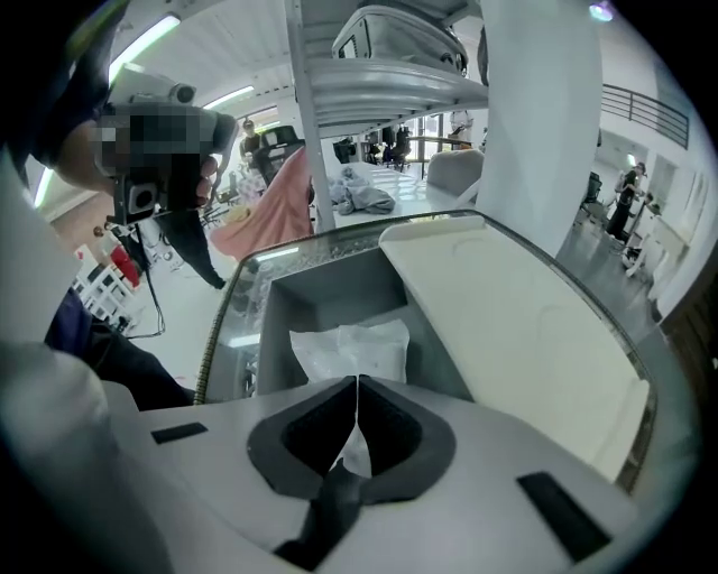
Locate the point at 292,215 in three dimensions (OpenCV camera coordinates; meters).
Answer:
(-0.386, -0.406, 0.865)

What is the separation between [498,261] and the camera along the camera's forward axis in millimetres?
131

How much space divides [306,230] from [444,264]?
1025 mm

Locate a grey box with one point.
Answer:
[327, 295]

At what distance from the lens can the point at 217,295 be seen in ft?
3.797

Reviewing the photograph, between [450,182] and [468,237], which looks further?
[450,182]

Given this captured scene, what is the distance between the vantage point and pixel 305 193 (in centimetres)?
87.2

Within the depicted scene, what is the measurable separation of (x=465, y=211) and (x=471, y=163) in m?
0.362

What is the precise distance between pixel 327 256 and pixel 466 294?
24.9 cm

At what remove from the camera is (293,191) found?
78.7cm

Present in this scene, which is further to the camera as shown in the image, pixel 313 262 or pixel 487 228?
pixel 313 262

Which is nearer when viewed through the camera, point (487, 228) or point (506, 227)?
point (487, 228)

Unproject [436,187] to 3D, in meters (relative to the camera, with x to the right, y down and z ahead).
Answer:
(0.394, -0.524, 0.761)

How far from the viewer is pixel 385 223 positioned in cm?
38.0

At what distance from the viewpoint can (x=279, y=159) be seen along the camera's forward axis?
1.130 m

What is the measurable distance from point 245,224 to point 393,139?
12.983ft

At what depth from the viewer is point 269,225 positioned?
0.817 meters

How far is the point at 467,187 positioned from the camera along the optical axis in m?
0.600
